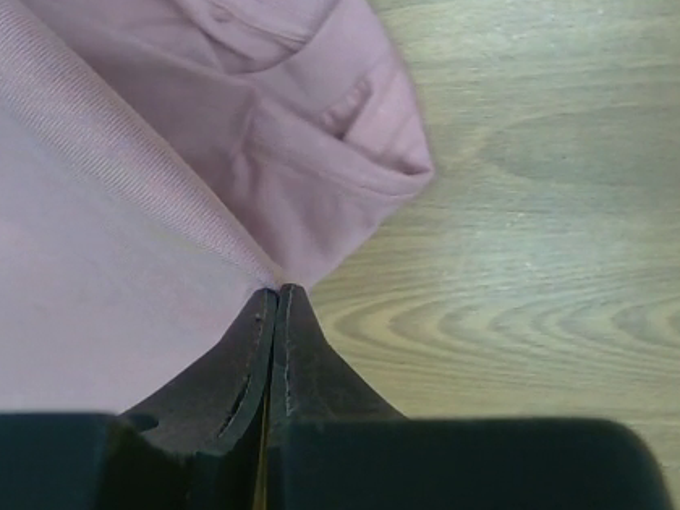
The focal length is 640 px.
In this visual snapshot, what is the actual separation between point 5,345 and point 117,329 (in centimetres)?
5.1

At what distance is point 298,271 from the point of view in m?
0.253

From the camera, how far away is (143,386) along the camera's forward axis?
10.35 inches

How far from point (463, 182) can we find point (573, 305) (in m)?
0.066

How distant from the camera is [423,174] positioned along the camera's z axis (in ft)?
0.790

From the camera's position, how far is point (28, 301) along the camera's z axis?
250 mm

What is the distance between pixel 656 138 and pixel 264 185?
0.473 feet

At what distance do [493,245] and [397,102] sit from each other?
0.066m

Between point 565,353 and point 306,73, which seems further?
point 565,353

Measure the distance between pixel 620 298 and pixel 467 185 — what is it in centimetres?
7.5

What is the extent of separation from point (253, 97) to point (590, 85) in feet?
0.398

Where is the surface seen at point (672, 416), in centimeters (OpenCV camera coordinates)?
(13.3, 6.5, 26.7)

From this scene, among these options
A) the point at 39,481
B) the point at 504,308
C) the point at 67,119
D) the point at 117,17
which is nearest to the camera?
the point at 39,481

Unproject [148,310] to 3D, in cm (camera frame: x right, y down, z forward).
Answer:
(-7.5, 2.1, 24.7)

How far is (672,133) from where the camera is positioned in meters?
0.234

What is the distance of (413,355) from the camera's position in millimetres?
262

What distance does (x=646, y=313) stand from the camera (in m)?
0.255

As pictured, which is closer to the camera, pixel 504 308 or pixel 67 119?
pixel 67 119

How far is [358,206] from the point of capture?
24.5cm

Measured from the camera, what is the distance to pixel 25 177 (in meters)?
0.228

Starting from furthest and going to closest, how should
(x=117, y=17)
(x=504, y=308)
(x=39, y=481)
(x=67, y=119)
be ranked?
(x=504, y=308)
(x=117, y=17)
(x=67, y=119)
(x=39, y=481)

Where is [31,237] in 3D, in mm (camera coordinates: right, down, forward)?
(-118, -7, 238)
